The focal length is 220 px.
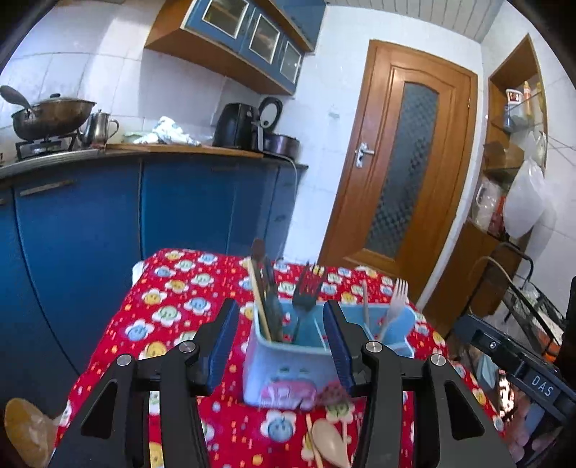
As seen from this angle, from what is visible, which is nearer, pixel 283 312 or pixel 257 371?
pixel 257 371

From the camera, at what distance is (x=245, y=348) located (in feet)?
0.878

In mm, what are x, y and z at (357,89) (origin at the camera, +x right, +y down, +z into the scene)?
(527, -1115, 1229)

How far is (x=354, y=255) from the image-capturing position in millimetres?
1576

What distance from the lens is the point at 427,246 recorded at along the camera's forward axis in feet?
4.385

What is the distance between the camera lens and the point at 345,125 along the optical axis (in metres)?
1.357

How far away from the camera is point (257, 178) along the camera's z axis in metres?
1.080

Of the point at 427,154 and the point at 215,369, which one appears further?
the point at 427,154

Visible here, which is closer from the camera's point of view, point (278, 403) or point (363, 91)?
point (278, 403)

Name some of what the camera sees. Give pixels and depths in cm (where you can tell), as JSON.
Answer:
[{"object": "wooden door", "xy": [406, 162], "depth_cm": 124.9}, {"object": "light blue utensil holder", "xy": [288, 374], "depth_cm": 16.9}, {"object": "wire rack", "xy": [532, 306]}, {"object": "dark fork", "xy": [306, 292], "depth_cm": 20.4}, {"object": "white plastic fork", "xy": [396, 302], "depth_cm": 23.8}, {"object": "red flowered tablecloth", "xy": [172, 310], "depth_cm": 29.1}]

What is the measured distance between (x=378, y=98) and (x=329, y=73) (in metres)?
0.424

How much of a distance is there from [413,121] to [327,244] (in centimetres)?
111.3

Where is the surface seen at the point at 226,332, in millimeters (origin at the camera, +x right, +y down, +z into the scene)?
(-26, 39, 94)

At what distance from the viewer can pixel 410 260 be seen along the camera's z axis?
1416 millimetres

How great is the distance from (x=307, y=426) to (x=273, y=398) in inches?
2.02

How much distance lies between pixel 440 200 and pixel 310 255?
108.0cm

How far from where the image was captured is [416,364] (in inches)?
2.55

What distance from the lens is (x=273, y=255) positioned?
1648 millimetres
